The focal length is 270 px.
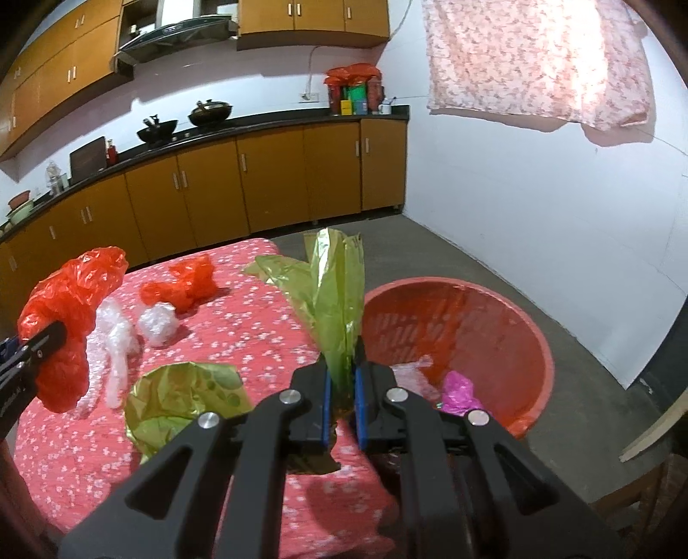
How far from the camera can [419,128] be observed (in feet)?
4.941

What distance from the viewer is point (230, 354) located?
28.5cm

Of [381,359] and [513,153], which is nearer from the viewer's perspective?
[381,359]

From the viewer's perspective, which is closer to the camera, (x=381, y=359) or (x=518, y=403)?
(x=518, y=403)

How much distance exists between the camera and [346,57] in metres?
1.635

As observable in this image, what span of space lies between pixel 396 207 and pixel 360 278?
2.045 m

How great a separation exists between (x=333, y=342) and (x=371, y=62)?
245.5 centimetres

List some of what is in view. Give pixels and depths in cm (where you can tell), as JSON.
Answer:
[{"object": "counter", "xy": [262, 120]}, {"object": "clear plastic ball", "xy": [157, 329]}, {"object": "green plastic wrapper", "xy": [334, 297], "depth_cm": 9.7}, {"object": "magenta scrap", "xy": [461, 391], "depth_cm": 35.6}, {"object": "red plastic basket", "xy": [532, 327], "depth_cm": 29.1}, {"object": "orange plastic bag", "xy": [67, 313]}]

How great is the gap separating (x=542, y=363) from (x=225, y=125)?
81.38 inches

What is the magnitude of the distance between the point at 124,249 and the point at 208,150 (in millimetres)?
874

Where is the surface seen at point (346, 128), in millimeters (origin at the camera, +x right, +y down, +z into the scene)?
(26, -982, 1496)

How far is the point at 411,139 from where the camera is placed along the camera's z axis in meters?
1.622

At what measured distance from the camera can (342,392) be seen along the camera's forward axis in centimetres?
9.3

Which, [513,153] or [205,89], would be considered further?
[205,89]

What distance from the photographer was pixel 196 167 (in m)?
1.288

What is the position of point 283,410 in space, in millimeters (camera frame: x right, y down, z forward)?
(-17, 37, 68)

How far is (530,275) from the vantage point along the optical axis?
1043mm

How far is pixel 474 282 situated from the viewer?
124.0 centimetres
